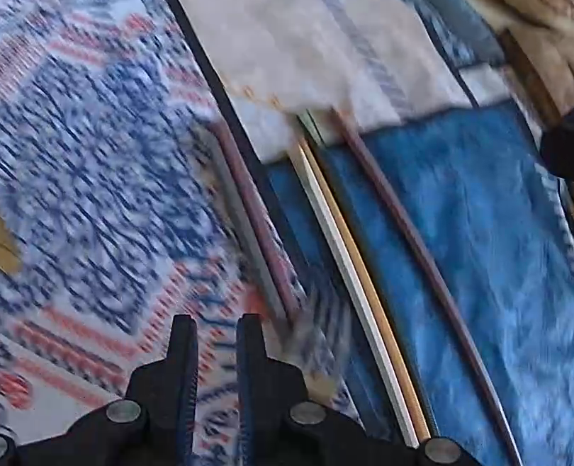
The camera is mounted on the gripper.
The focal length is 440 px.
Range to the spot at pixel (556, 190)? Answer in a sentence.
I'd say 0.255 m.
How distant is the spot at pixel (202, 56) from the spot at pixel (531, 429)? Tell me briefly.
Around 0.277 m.
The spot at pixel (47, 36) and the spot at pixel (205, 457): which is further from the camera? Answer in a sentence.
The spot at pixel (47, 36), it's more distant.
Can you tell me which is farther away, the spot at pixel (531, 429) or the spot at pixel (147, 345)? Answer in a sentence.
The farther one is the spot at pixel (531, 429).
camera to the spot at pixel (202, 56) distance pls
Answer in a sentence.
The depth is 0.217 m.
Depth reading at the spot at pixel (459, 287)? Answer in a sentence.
It's about 0.213 m away.
